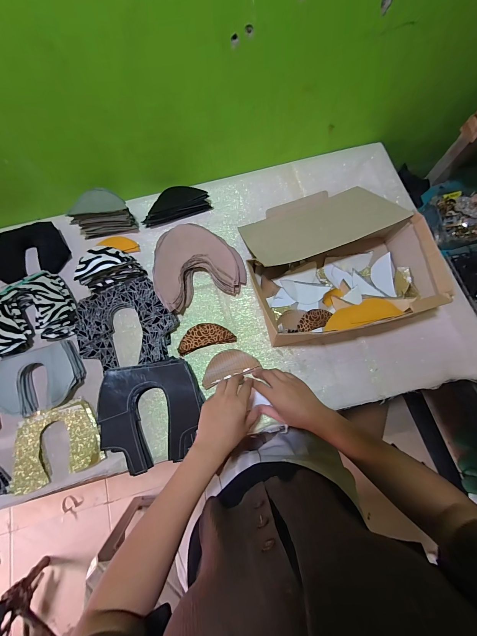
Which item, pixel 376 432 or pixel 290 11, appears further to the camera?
pixel 376 432

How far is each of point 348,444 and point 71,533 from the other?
1273 millimetres

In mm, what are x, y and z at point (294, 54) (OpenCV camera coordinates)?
(98, -465, 455)

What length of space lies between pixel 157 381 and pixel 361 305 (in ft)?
1.467

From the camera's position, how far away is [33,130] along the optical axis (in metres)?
0.465

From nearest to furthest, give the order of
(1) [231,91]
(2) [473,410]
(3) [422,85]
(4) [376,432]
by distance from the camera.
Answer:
1. (1) [231,91]
2. (3) [422,85]
3. (2) [473,410]
4. (4) [376,432]

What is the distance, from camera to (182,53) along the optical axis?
16.51 inches

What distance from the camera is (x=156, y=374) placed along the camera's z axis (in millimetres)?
501

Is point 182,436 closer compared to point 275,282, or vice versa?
point 182,436

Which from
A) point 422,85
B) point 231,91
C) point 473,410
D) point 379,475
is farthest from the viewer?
point 473,410

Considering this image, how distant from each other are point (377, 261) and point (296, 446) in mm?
440

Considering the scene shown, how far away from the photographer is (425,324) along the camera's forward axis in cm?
54.1

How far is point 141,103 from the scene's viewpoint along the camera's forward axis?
464mm

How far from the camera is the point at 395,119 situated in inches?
24.86

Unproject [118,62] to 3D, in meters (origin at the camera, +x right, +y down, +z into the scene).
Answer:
(-0.190, -0.407, 0.410)

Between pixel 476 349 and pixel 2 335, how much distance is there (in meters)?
0.935

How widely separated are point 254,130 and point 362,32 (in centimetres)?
23.1

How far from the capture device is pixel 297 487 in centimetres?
32.4

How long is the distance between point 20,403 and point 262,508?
1.580 feet

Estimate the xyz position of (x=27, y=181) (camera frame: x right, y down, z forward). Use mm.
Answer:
(-447, -289, 546)

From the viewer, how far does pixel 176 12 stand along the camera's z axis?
1.246 feet

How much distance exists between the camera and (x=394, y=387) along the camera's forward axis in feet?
1.676
